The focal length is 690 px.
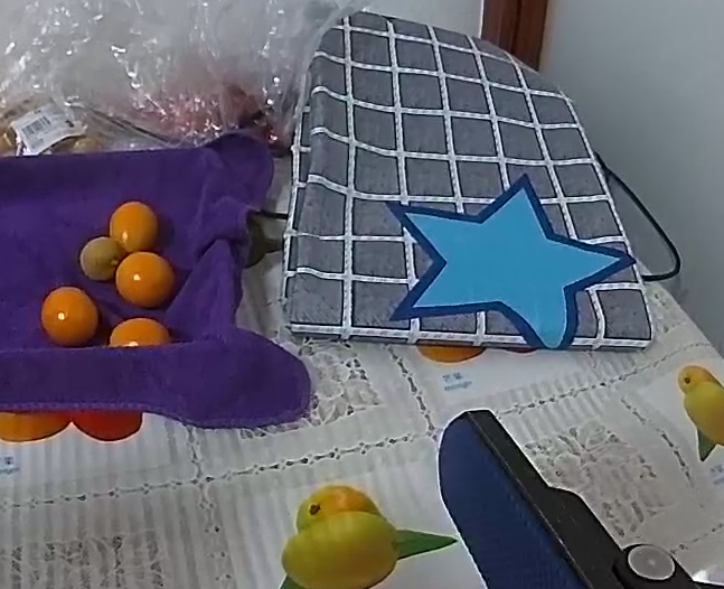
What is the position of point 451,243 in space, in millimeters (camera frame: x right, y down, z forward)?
(60, -32, 455)

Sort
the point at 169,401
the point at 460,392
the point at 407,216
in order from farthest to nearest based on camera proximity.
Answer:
the point at 407,216, the point at 460,392, the point at 169,401

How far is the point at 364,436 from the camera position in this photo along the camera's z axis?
357 mm

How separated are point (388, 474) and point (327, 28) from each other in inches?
13.35

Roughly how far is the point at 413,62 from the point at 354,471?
1.163 ft

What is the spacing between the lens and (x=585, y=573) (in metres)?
0.078

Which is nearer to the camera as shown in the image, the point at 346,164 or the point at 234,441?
the point at 234,441

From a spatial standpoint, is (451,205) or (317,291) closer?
(317,291)

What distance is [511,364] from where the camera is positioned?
16.02 inches

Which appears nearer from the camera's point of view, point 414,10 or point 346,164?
point 346,164

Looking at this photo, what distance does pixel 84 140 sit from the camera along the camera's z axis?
50.9 centimetres

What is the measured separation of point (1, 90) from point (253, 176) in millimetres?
235

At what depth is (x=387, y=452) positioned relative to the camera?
35.1 centimetres

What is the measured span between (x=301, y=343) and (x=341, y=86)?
223mm

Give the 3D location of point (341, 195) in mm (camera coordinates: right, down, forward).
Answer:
(-13, -68, 474)

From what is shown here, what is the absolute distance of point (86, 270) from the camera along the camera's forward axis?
406 mm

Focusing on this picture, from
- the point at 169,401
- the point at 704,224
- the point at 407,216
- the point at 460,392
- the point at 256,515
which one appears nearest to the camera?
the point at 256,515

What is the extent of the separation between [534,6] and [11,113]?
54.4 cm

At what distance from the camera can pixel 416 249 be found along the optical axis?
44.9 centimetres

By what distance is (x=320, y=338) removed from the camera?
0.400m

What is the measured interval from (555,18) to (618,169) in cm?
17.7

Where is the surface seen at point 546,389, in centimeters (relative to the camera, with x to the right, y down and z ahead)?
(11.1, 5.6, 39.6)

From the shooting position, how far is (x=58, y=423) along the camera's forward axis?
13.20 inches
